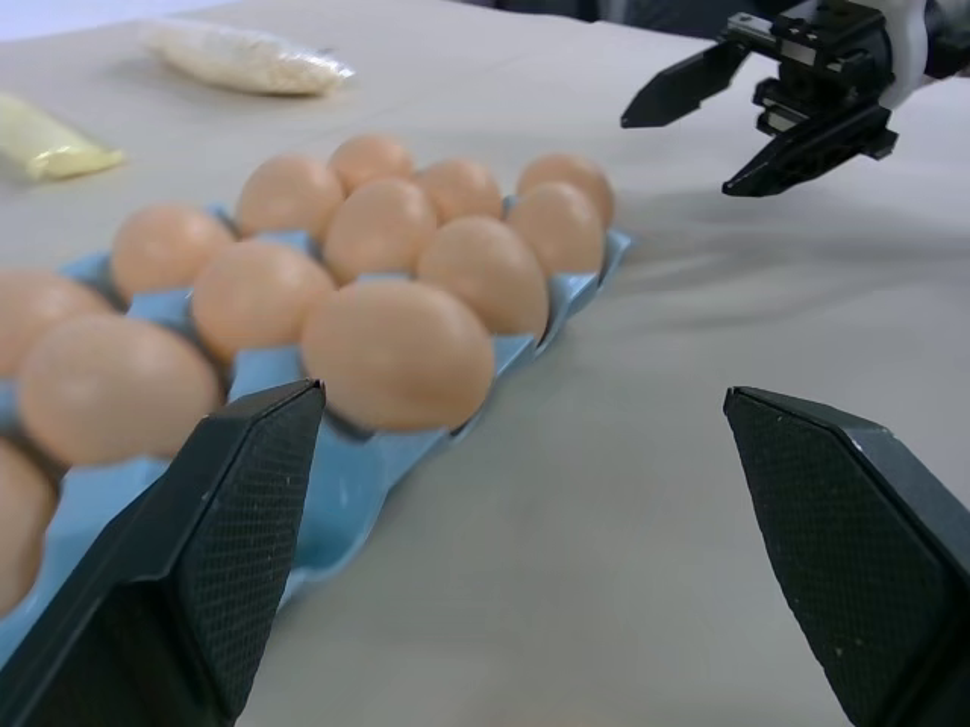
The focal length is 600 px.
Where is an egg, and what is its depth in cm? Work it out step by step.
Location: (402, 356)
Opposite edges: (303, 355), (493, 355)
Span in pixels = 493 - 303 = 190 px
True span: about 4.9 cm
Depth = focal length * true span / span in pixels = 600 * 4.9 / 190 = 15.5 cm
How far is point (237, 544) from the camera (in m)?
0.07
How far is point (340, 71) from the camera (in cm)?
45.3
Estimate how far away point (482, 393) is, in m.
0.16
